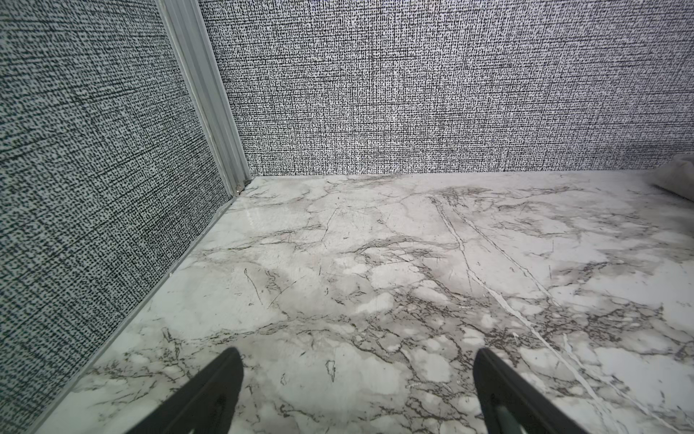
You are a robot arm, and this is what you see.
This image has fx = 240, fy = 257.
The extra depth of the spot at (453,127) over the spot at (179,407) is 39.0 centimeters.
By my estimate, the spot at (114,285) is 29.4 centimeters from the camera.
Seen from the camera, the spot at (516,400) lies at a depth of 6.1 centimeters.
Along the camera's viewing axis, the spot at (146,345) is 21.4 centimeters out.
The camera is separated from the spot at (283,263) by 28.4 centimeters.
